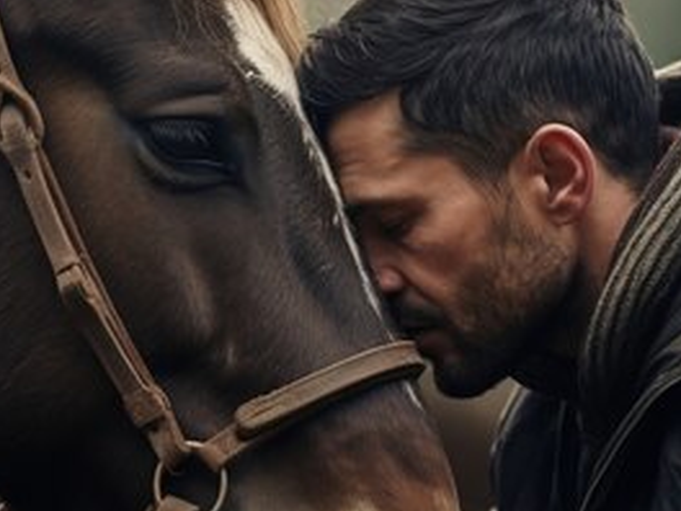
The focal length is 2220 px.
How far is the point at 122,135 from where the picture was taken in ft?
8.60

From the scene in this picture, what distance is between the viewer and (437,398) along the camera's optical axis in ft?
23.6

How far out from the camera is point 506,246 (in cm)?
291

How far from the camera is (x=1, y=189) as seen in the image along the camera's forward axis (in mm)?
2636

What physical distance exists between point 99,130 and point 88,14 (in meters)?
0.14

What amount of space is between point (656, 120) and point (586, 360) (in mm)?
414

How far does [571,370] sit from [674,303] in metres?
0.31

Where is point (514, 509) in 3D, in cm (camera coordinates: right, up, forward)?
(25, -36, 319)

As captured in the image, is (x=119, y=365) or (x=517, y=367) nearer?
(x=119, y=365)

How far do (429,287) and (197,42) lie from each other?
19.0 inches

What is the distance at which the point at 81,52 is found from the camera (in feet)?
8.68

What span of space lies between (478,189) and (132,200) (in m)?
0.53

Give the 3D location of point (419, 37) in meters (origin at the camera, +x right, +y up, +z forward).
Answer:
(0.10, 0.29, 2.95)

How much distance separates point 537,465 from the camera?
3.21 metres

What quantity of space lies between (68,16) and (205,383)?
470mm

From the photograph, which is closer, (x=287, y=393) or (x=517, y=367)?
(x=287, y=393)

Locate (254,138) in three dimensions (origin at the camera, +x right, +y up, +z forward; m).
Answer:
(-0.10, 0.14, 2.62)

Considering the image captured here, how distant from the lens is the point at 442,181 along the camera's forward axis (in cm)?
290

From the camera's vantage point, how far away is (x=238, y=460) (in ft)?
8.41

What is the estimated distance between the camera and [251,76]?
8.63 ft
